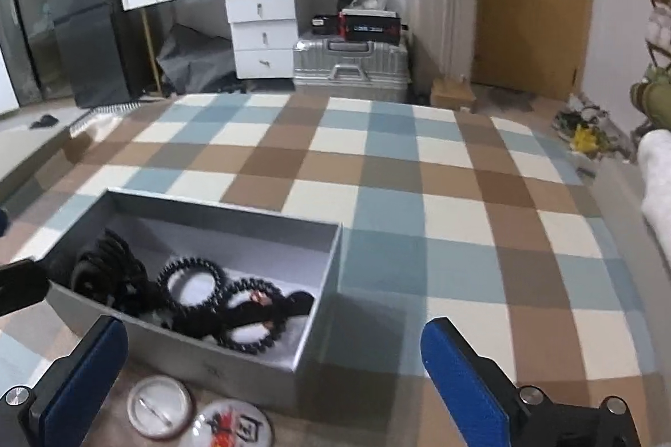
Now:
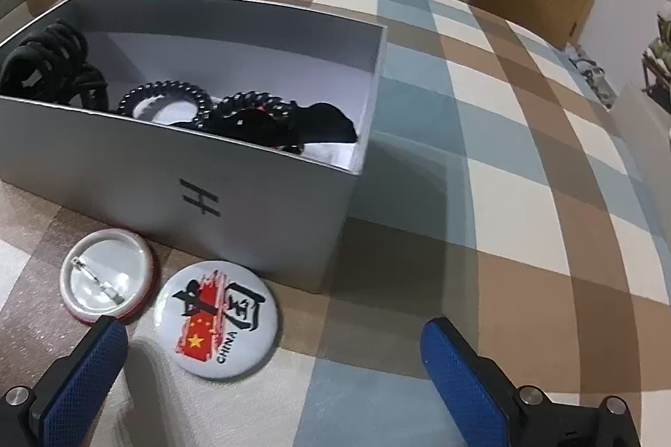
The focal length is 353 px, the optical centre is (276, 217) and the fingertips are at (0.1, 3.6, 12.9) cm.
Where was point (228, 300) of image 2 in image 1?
[238, 425]
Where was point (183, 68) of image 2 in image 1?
[200, 247]
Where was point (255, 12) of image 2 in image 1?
[247, 218]
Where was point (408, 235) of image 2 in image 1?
[366, 372]
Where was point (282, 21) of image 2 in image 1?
[266, 223]
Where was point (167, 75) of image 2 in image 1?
[190, 251]
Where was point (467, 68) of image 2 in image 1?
[442, 197]
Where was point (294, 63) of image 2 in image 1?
[280, 248]
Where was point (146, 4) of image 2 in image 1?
[167, 205]
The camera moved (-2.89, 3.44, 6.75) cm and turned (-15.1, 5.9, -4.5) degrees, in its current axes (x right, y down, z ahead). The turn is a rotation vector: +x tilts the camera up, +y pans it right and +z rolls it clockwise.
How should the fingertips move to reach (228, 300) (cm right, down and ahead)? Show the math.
In image 1: (238, 425)
Lens distortion: too large to triangulate
Depth by eye ≈ 11.8 cm
Right of the camera ≈ -1.7 cm
Down from the camera ≈ 2.9 cm
Offset = (right, down, depth) - fingertips = (-1.7, 2.9, 11.8) - (0.1, 3.6, 12.9) = (-1.8, -0.7, -1.1) cm
Would the fingertips close on that exact spot? maybe
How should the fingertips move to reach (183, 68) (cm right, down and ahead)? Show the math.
In image 1: (200, 247)
Lens distortion: too large to triangulate
Depth by eye ≈ 17.8 cm
Right of the camera ≈ -5.2 cm
Down from the camera ≈ -8.2 cm
Offset = (right, down, depth) - fingertips = (-5.2, -8.2, 17.8) - (0.1, 3.6, 12.9) = (-5.3, -11.8, 4.9) cm
Would the fingertips close on that exact spot? no
